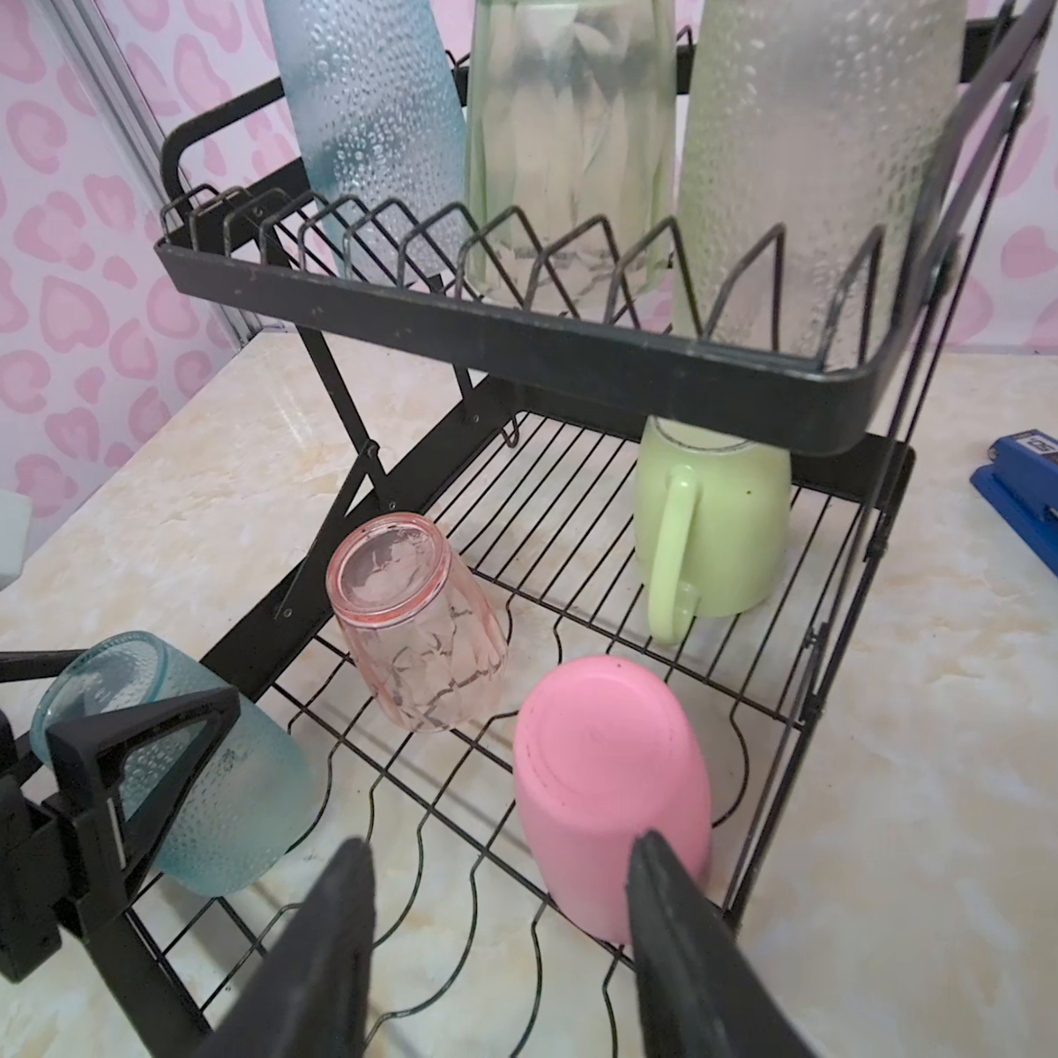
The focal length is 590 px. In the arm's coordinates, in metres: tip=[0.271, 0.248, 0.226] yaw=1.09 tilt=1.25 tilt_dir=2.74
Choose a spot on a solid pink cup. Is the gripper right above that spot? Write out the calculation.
Solid pink cup: pixel (608, 765)
Going straight down, the gripper lands at: (616, 1040)
Offset right in the picture ≈ 0.019 m
Offset up in the picture ≈ 0.053 m
Picture right, in the arm's axes = (cos(yaw), sin(yaw)) = (cos(1.09), sin(1.09)) = (0.462, 0.887)
Picture up, in the arm's axes = (-sin(yaw), cos(yaw)) = (-0.887, 0.462)
Move = offset right × picture right + offset up × picture up = 0.019 × (0.462, 0.887) + 0.053 × (-0.887, 0.462) = (-0.038, 0.041) m
New position = tip + move = (0.271, 0.248) + (-0.038, 0.041) = (0.233, 0.289) m
Distance to move = √((-0.038)² + 0.041²) = 0.056 m
Lined up (within 0.02 m)? 0.056 ≥ 0.02, so no
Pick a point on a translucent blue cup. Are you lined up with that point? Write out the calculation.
Translucent blue cup: pixel (244, 817)
Going straight down, the gripper lands at: (616, 1040)
Offset right in the picture ≈ -0.158 m
Offset up in the picture ≈ 0.079 m
Picture right, in the arm's axes = (cos(yaw), sin(yaw)) = (cos(1.09), sin(1.09)) = (0.462, 0.887)
Picture up, in the arm's axes = (-sin(yaw), cos(yaw)) = (-0.887, 0.462)
Move = offset right × picture right + offset up × picture up = -0.158 × (0.462, 0.887) + 0.079 × (-0.887, 0.462) = (-0.143, -0.104) m
New position = tip + move = (0.271, 0.248) + (-0.143, -0.104) = (0.128, 0.144) m
Distance to move = √((-0.143)² + (-0.104)²) = 0.177 m
Lined up (within 0.02 m)? 0.177 ≥ 0.02, so no
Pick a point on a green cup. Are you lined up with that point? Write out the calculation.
Green cup: pixel (714, 482)
Going straight down, the gripper lands at: (616, 1040)
Offset right in the picture ≈ 0.084 m
Offset up in the picture ≈ 0.175 m
Picture right, in the arm's axes = (cos(yaw), sin(yaw)) = (cos(1.09), sin(1.09)) = (0.462, 0.887)
Picture up, in the arm's axes = (-sin(yaw), cos(yaw)) = (-0.887, 0.462)
Move = offset right × picture right + offset up × picture up = 0.084 × (0.462, 0.887) + 0.175 × (-0.887, 0.462) = (-0.116, 0.155) m
New position = tip + move = (0.271, 0.248) + (-0.116, 0.155) = (0.155, 0.403) m
Distance to move = √((-0.116)² + 0.155²) = 0.194 m
Lined up (within 0.02 m)? 0.194 ≥ 0.02, so no
